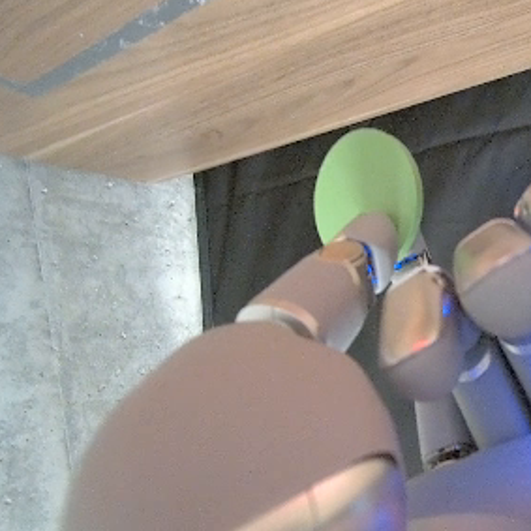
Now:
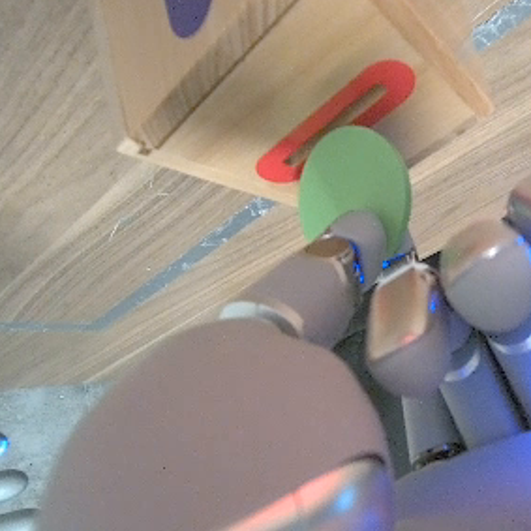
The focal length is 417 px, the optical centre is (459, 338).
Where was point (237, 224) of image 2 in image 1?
[174, 8]
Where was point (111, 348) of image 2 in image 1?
[50, 123]
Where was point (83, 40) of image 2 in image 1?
out of view
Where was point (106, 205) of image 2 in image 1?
out of view
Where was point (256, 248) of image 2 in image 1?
[199, 45]
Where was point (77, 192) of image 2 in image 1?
out of view
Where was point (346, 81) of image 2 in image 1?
out of view
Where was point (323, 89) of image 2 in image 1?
out of view
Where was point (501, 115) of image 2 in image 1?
out of view
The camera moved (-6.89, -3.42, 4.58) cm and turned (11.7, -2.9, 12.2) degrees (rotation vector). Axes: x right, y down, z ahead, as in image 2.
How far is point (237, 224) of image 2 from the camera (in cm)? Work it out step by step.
In image 1: (174, 8)
Lens distortion: small, but non-square pixels can throw off triangulation
Depth by eye ≈ 34.8 cm
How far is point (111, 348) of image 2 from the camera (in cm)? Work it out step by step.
In image 1: (50, 123)
Lens distortion: small, but non-square pixels can throw off triangulation
Depth by eye ≈ 51.5 cm
